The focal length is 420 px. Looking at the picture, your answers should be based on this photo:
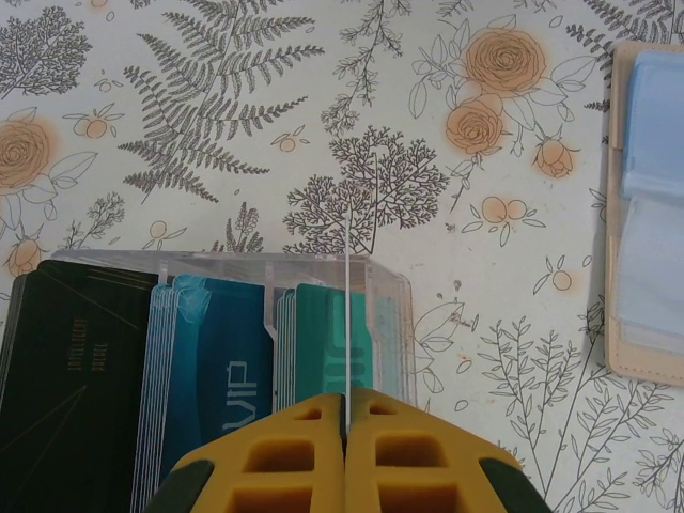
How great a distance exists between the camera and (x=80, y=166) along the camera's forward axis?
0.209 m

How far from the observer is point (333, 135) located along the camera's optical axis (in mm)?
206

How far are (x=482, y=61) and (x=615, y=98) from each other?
6.5 cm

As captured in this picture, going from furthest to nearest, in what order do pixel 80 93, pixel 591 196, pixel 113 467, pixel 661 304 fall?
pixel 80 93, pixel 591 196, pixel 661 304, pixel 113 467

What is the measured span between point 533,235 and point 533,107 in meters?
0.065

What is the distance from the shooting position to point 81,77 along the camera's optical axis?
0.222m

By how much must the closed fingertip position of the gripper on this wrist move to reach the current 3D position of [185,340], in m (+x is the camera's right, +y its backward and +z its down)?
(-0.047, -0.032, -0.010)

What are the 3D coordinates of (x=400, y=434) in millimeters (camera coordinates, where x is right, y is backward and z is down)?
(11, -71, 30)

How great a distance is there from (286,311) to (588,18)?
0.215m

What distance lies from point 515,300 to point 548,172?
2.50 inches

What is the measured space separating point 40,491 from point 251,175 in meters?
0.142

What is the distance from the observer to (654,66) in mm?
194

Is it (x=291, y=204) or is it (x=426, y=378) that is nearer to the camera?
(x=426, y=378)

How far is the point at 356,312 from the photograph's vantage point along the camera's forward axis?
149mm

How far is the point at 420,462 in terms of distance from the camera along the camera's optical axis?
7.2cm

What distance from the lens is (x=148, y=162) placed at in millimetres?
208

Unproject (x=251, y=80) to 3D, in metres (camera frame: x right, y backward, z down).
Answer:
(-0.044, -0.216, -0.091)

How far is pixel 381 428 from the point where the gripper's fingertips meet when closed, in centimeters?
2.2

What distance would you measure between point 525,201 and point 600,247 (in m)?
0.038

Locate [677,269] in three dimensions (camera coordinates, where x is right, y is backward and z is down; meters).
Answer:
(0.141, -0.172, 0.005)

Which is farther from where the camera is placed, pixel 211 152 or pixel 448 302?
pixel 211 152

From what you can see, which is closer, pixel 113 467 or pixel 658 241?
pixel 113 467

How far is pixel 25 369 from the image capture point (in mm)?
112

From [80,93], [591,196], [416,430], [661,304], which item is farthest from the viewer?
[80,93]

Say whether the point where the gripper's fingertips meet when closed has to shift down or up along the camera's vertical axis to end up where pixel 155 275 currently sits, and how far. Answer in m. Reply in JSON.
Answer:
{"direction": "up", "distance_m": 0.029}

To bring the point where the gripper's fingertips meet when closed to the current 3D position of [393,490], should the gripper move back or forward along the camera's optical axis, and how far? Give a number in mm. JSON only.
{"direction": "back", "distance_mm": 37}

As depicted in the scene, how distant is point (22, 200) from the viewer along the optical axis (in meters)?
0.207
